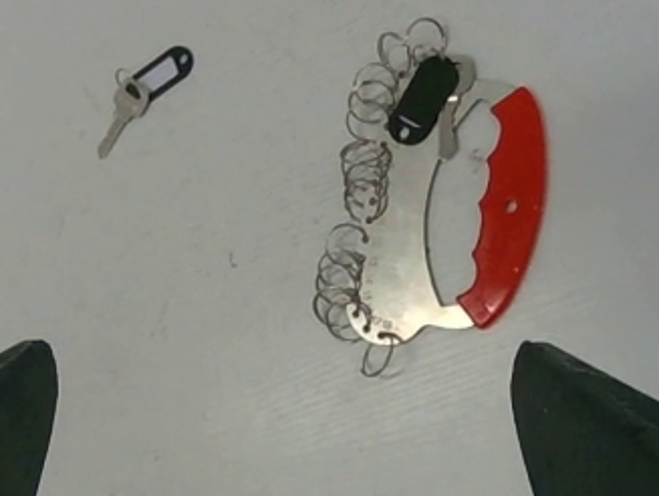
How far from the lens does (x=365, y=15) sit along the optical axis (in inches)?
17.21

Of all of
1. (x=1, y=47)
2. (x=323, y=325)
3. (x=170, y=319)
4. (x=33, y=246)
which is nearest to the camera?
(x=323, y=325)

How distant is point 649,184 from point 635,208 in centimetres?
1.2

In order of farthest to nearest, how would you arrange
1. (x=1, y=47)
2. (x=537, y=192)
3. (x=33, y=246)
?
(x=1, y=47) → (x=33, y=246) → (x=537, y=192)

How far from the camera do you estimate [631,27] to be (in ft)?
1.238

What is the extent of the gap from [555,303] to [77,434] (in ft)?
0.933

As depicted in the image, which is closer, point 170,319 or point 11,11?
point 170,319

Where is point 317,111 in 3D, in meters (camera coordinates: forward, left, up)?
(0.438, 0.007, 0.075)

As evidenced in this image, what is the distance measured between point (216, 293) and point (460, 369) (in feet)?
0.472

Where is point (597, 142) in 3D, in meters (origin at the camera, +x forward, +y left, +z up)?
(0.375, -0.125, 0.049)

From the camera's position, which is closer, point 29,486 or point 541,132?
point 29,486

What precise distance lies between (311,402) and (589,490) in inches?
12.00

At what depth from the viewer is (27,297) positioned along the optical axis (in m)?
0.500

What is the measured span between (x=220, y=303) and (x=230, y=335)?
1.9 cm

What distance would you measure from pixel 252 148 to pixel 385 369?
5.82 inches

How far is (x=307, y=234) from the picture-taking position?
428 mm

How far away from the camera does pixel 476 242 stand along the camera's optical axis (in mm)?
389

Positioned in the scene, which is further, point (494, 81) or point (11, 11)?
point (11, 11)

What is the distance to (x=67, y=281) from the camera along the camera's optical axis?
489 millimetres

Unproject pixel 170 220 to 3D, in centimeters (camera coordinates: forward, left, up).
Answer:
(46.5, 9.4, 1.6)

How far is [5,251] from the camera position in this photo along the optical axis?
1.687ft

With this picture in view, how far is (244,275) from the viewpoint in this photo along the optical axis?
17.27 inches

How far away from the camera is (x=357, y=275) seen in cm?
41.1
